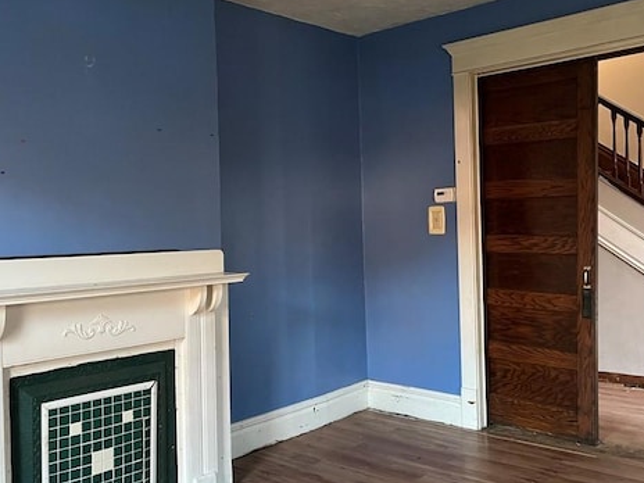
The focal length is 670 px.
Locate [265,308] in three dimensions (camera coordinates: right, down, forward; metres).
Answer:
(-0.33, 0.40, 3.95)

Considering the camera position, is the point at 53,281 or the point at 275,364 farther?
the point at 275,364

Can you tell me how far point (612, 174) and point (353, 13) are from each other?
3.00 metres

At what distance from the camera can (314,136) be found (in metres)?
4.26

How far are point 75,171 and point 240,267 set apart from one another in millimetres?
1287

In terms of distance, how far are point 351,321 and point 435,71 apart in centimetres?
171

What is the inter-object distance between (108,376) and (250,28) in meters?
2.16

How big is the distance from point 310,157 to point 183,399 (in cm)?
183

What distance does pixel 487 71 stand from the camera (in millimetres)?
3963

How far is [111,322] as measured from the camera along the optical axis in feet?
9.02

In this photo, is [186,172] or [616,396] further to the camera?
[616,396]

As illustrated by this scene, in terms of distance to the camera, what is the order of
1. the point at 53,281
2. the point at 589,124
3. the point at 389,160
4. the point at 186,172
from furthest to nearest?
the point at 389,160
the point at 589,124
the point at 186,172
the point at 53,281

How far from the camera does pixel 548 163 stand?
3859mm

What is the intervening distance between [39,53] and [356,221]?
2431 mm

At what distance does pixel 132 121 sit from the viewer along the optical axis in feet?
9.53

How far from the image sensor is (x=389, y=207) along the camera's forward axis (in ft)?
14.6

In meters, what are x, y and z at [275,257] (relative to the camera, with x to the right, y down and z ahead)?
(-0.28, 0.10, 4.00)

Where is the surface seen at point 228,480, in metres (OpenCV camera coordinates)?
(-0.45, 1.16, 3.24)

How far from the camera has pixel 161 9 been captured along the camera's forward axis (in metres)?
3.03

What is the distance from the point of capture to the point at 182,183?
309 cm

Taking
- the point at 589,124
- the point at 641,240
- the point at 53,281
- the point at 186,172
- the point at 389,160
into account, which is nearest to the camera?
the point at 53,281

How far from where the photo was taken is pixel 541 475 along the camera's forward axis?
3316 millimetres

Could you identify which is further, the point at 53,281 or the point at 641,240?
the point at 641,240
